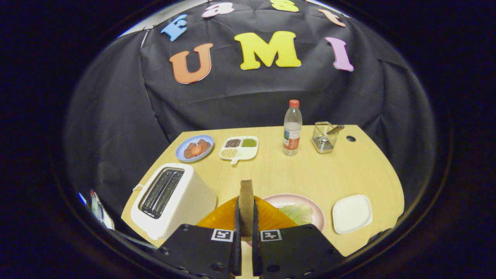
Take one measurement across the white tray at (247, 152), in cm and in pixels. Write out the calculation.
Real size ≈ 16.4 cm
Edge pixels: (220, 150), (257, 150)
Apparent size = 257 − 220 = 37 px
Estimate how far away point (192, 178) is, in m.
0.228
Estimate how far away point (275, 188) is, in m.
0.357
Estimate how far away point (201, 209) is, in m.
0.231
